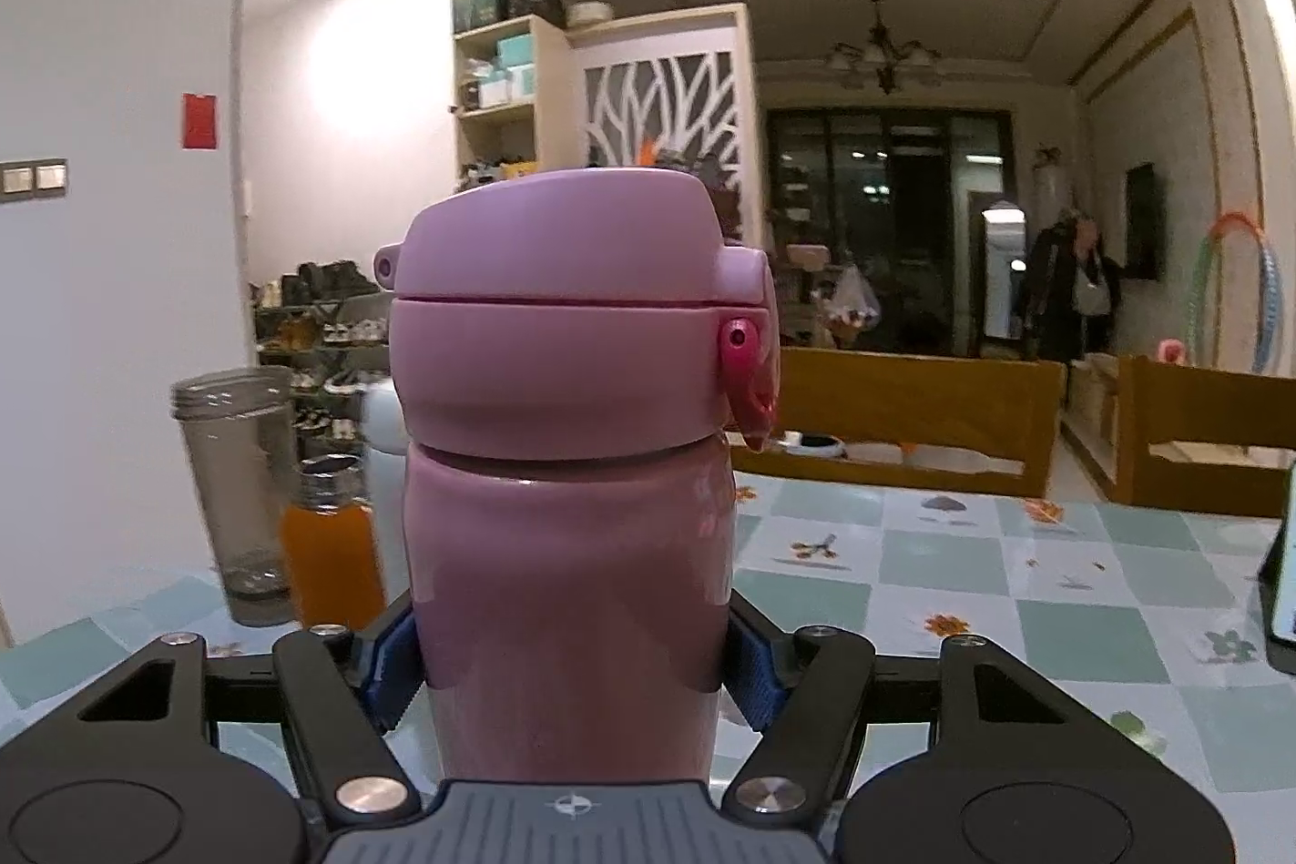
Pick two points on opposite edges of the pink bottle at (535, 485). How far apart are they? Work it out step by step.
Actual size ≈ 4.8 cm
Edges: (404, 500), (729, 464)
Size in pixels = √((729 − 404)² + (500 − 464)²) = 327 px
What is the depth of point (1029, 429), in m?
0.603
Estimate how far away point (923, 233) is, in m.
5.084
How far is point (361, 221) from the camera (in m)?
3.169
